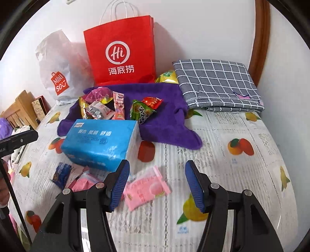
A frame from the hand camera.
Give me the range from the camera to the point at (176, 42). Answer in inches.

around 14.2 inches

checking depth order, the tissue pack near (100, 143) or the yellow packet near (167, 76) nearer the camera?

the tissue pack

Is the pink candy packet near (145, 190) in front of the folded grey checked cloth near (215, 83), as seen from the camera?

yes

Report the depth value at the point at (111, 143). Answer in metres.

around 0.181 metres

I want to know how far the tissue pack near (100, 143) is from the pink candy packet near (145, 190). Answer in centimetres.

around 10.7 centimetres

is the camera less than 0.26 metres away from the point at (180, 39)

no

